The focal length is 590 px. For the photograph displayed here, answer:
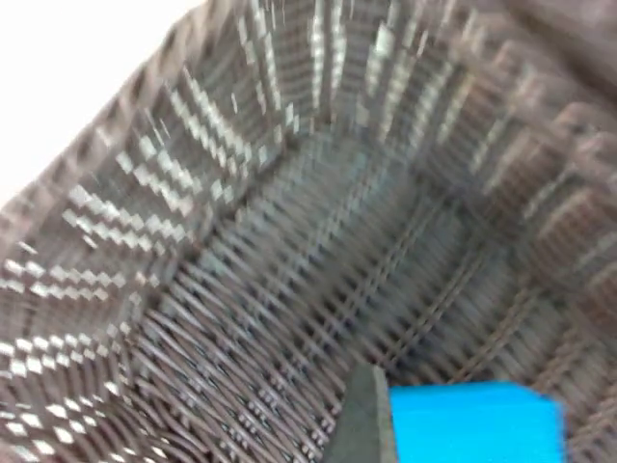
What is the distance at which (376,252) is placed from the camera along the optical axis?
0.700ft

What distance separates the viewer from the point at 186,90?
0.572ft

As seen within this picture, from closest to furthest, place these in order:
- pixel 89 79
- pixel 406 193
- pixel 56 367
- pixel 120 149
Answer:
1. pixel 120 149
2. pixel 56 367
3. pixel 406 193
4. pixel 89 79

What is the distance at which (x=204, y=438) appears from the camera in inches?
8.24

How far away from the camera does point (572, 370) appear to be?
0.206 m

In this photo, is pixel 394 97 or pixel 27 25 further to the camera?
pixel 27 25

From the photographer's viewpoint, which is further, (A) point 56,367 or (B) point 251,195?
(B) point 251,195

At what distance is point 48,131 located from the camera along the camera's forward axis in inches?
9.30

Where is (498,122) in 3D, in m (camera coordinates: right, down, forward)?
(0.057, -0.038, 0.177)

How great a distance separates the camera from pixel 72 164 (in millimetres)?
170

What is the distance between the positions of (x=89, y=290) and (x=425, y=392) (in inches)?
4.45

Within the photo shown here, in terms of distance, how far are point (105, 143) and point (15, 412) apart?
8.4 centimetres

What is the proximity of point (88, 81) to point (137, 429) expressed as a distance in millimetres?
137

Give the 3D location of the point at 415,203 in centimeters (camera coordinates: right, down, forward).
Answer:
(3.9, -1.6, 21.4)

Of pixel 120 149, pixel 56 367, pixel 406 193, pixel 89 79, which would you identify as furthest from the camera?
pixel 89 79

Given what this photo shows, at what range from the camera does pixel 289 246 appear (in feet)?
0.706

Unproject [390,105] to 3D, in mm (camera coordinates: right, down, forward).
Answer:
(29, -49, 203)

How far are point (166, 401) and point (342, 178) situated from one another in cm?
10.3

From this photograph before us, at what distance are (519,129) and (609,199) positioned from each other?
32 millimetres

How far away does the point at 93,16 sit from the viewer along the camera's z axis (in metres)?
0.240

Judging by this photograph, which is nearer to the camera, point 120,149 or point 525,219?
point 120,149

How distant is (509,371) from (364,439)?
136mm

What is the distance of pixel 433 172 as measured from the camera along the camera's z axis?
21.1 cm
